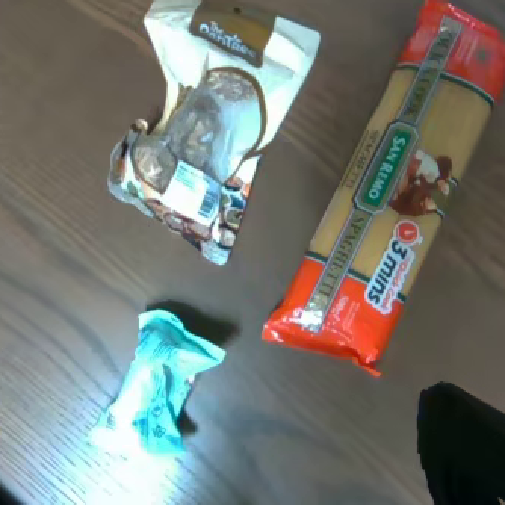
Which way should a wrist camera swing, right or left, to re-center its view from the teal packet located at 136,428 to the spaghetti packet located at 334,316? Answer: Right.
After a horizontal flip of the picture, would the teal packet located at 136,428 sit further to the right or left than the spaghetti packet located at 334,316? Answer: Right.
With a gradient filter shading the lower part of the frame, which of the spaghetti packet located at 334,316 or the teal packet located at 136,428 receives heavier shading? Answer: The teal packet.
